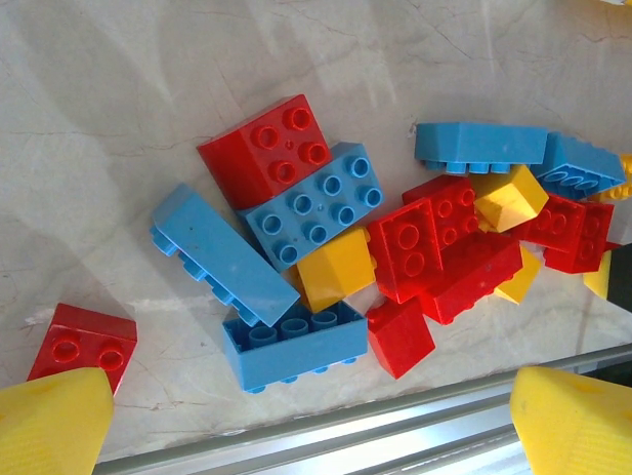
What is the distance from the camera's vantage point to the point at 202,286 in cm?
18.6

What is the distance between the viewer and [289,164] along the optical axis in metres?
0.17

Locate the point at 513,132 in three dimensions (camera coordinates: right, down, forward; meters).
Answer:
(0.101, -0.053, 0.206)

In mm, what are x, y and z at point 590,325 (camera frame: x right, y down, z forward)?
(231, 74, 340)

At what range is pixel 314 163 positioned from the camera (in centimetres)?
17.0

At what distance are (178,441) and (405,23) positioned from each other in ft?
0.78

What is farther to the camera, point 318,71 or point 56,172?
point 318,71

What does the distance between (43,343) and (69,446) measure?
3.40 inches

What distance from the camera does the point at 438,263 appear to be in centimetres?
21.4

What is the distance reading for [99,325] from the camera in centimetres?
15.9

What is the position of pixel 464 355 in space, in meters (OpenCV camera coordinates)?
(0.102, 0.081, 0.278)

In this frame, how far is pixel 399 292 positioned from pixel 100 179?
148 mm

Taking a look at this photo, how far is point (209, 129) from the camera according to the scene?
0.561 ft

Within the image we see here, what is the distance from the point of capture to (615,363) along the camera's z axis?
373 millimetres

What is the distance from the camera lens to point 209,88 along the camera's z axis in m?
0.17

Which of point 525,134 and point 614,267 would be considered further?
point 614,267

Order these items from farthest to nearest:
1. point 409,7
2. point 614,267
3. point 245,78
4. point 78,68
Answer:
point 614,267, point 409,7, point 245,78, point 78,68

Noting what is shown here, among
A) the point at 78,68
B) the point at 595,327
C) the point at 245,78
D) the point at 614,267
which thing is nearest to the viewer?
the point at 78,68

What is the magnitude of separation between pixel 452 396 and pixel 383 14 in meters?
0.24

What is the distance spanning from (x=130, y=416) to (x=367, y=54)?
205 mm

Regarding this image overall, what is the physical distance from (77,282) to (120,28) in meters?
0.10

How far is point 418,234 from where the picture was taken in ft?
0.69

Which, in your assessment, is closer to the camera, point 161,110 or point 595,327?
point 161,110
